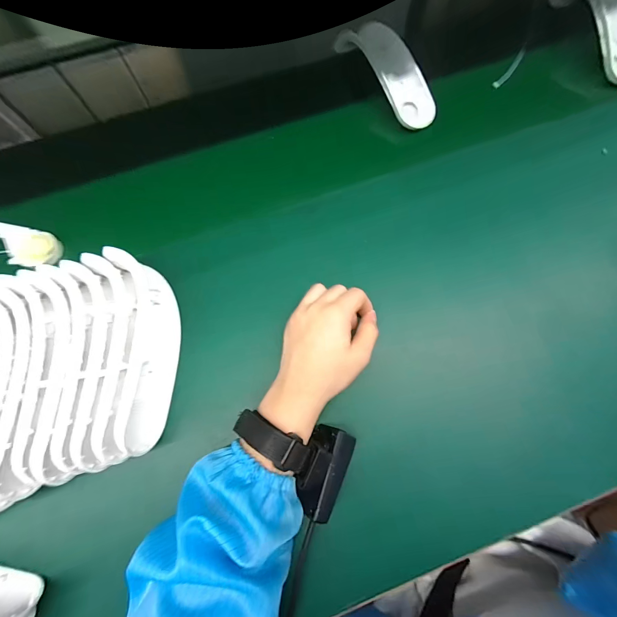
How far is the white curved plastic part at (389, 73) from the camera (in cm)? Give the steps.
Edge pixels: (346, 29), (431, 124)
Physical size ≈ 18.2 cm
Size in pixels = sqrt((431 - 346)^2 + (124 - 29)^2) = 127 px
Focal length ≈ 280 px
Distance from the camera = focal length * physical size / size in pixels = 280 * 18.2 / 127 = 40.1 cm
